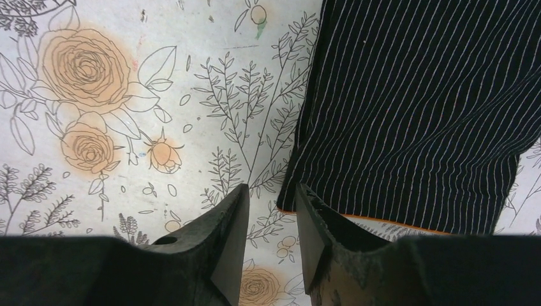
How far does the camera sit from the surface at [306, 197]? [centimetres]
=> Approx. 11.6 centimetres
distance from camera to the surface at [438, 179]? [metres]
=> Approx. 0.171 metres
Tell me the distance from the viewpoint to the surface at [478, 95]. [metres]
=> Approx. 0.154 metres
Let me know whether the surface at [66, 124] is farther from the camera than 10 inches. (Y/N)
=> N
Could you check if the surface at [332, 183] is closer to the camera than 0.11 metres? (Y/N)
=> N
